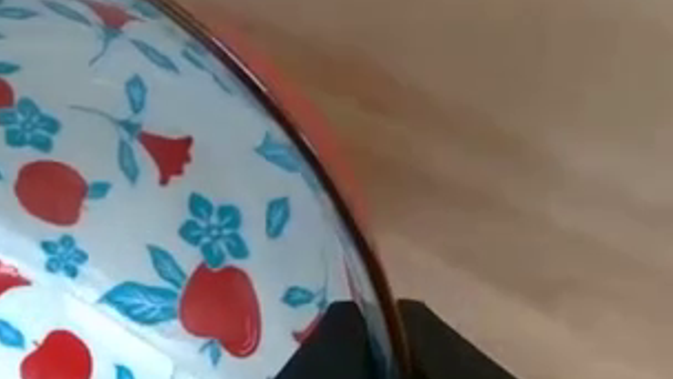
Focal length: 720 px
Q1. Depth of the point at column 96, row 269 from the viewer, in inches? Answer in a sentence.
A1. The point at column 96, row 269 appears at a camera distance of 5.7 in.

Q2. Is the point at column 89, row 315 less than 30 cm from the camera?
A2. yes

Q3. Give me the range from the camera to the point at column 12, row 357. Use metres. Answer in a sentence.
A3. The point at column 12, row 357 lies at roughly 0.146 m from the camera.

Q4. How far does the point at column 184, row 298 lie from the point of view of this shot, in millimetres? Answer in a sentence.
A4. In this image, the depth of the point at column 184, row 298 is roughly 141 mm.

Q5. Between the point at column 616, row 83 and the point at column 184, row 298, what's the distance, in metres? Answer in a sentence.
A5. The distance of the point at column 616, row 83 from the point at column 184, row 298 is about 0.100 m.

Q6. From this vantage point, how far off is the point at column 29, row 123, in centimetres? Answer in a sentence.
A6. The estimated depth of the point at column 29, row 123 from the camera is 13.7 cm.

